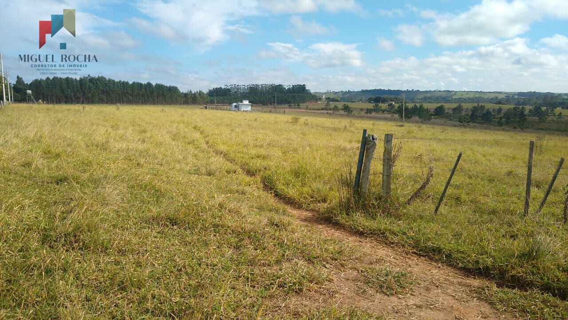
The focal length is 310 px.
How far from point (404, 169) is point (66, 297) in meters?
9.12

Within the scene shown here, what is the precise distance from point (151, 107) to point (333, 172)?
180ft

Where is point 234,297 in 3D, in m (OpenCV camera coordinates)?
(-0.52, 1.43, 3.19)

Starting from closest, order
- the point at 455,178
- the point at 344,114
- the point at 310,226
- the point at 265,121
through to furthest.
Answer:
the point at 310,226 < the point at 455,178 < the point at 265,121 < the point at 344,114

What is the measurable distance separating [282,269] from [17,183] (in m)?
4.82

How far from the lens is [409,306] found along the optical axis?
3.27m

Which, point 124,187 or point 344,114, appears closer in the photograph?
point 124,187

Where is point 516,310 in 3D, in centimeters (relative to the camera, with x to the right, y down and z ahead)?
(246, 159, 325)

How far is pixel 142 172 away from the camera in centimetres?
679

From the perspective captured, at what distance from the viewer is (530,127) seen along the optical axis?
52.8 meters

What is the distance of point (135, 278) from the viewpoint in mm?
3270

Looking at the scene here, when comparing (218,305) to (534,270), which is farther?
(534,270)

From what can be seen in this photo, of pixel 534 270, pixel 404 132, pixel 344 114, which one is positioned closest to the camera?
pixel 534 270

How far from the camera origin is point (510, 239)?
179 inches

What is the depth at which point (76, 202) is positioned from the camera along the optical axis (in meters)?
4.61

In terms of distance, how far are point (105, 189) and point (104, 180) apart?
681mm

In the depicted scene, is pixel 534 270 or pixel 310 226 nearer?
pixel 534 270

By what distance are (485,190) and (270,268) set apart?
685 centimetres

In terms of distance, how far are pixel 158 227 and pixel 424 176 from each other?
7.30 meters

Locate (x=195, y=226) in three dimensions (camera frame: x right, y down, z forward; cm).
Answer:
(-135, 101, 464)

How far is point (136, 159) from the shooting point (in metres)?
7.89

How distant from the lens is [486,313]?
321cm

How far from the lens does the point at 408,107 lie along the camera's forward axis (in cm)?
7306
